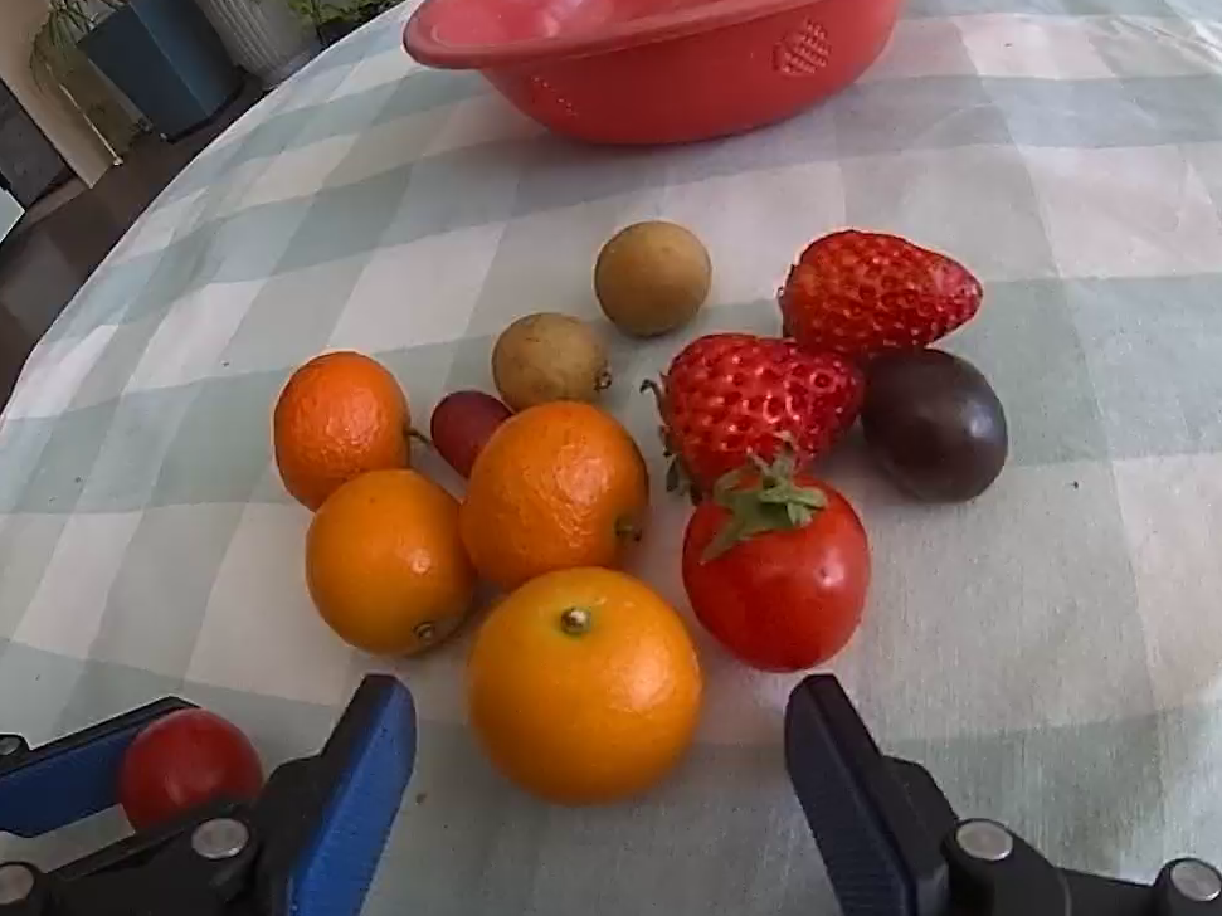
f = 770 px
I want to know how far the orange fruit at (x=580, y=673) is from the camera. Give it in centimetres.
Depth: 10.8 centimetres.
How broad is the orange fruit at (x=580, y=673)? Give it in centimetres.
My estimate is 3.6 centimetres.
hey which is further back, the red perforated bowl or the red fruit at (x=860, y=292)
The farther one is the red perforated bowl.
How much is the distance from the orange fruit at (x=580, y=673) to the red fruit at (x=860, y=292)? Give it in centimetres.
My estimate is 8.6 centimetres.
